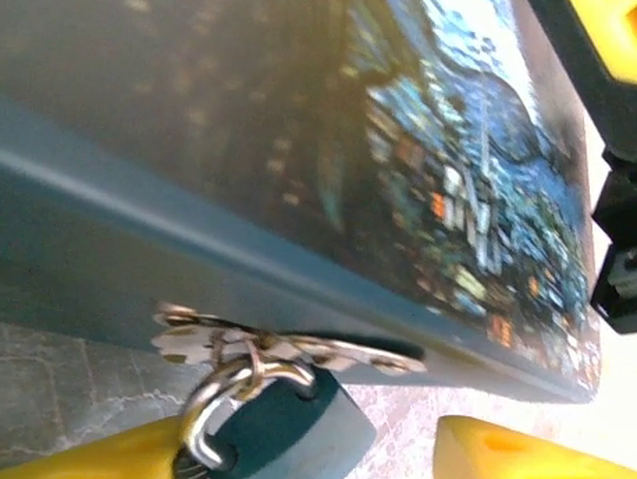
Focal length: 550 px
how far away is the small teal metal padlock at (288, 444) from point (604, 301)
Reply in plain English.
Approximately 0.08 meters.
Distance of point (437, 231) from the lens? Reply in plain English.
I'd say 0.06 meters.
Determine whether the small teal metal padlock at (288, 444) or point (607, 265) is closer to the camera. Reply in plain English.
I'd say the small teal metal padlock at (288, 444).
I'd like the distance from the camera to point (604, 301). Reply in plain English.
0.12 meters.
